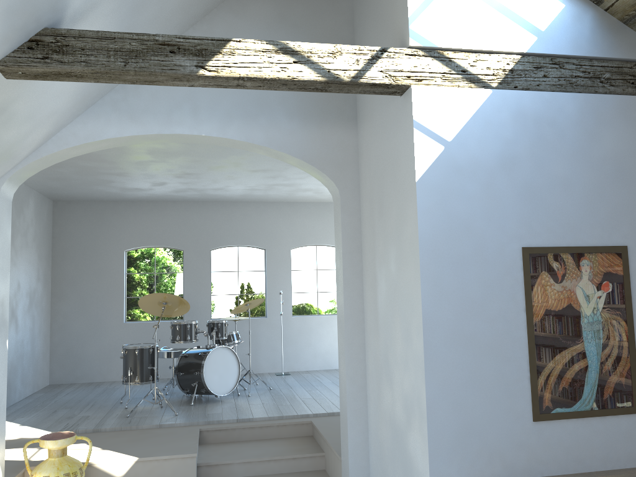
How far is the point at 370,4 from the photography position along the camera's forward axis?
4.22 meters

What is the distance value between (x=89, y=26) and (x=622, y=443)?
13.6 ft

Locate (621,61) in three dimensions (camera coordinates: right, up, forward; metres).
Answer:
(2.03, 1.18, 3.69)

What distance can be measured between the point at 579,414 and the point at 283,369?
6.54 metres

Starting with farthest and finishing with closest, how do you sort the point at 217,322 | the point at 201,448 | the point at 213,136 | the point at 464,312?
the point at 217,322
the point at 201,448
the point at 213,136
the point at 464,312

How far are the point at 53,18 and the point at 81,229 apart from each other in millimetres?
6573

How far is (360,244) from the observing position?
4.53 m

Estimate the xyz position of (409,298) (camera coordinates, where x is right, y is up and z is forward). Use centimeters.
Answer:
(57, -37, 344)

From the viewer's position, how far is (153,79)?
3.19 metres

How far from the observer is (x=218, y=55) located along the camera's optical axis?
3.19 m

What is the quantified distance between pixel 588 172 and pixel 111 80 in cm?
300

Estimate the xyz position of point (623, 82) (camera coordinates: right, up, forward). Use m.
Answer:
(2.04, 1.04, 3.68)

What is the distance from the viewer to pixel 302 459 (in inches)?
206

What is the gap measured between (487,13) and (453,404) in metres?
2.45

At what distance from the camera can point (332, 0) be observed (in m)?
4.70

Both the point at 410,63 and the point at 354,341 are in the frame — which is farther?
the point at 354,341

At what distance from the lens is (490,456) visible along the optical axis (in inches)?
127

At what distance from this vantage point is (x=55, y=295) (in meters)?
8.85

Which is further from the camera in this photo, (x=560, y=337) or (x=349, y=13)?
(x=349, y=13)

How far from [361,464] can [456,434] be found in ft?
4.56

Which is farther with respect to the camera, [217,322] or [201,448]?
[217,322]

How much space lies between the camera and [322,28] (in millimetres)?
4658

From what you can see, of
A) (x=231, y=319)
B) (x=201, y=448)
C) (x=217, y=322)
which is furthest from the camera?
(x=231, y=319)
